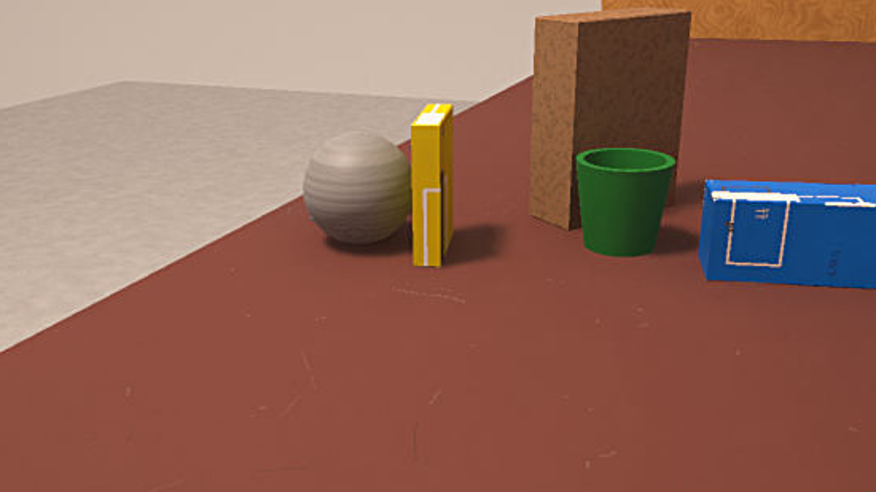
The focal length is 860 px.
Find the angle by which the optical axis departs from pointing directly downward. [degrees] approx. 70°
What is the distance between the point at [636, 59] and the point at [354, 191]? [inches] approx. 6 inches
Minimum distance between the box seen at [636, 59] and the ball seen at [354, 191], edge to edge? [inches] approx. 3 inches
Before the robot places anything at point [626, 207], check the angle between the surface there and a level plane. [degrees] approx. 82°
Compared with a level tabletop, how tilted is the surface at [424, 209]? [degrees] approx. 90°
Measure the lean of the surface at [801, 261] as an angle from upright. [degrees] approx. 0°
